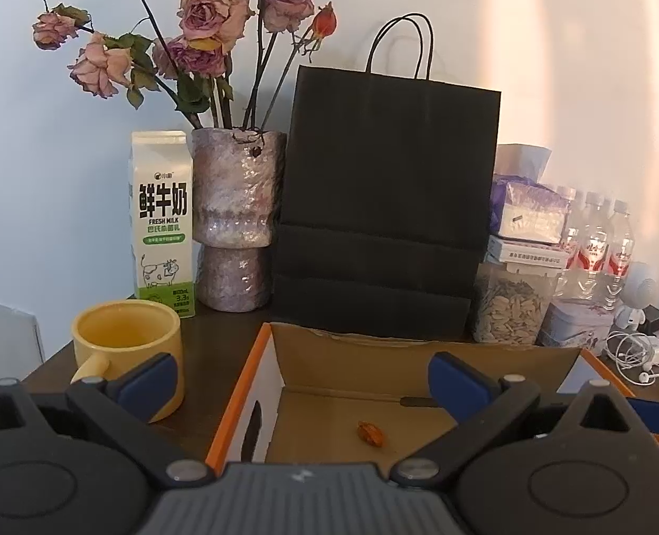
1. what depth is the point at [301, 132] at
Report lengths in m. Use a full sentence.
From the lens, the point at [301, 132] is about 0.452m away.
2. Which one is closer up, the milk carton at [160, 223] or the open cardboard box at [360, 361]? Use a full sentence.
The nearer to the camera, of the milk carton at [160, 223] and the open cardboard box at [360, 361], is the open cardboard box.
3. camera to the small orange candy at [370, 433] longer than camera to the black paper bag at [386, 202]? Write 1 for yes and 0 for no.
0
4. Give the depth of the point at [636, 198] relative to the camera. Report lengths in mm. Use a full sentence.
The point at [636, 198] sits 543mm from the camera.
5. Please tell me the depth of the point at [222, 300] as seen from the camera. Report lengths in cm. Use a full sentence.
The camera sees the point at [222, 300] at a depth of 51.7cm.
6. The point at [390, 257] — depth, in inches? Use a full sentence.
The depth of the point at [390, 257] is 19.1in.
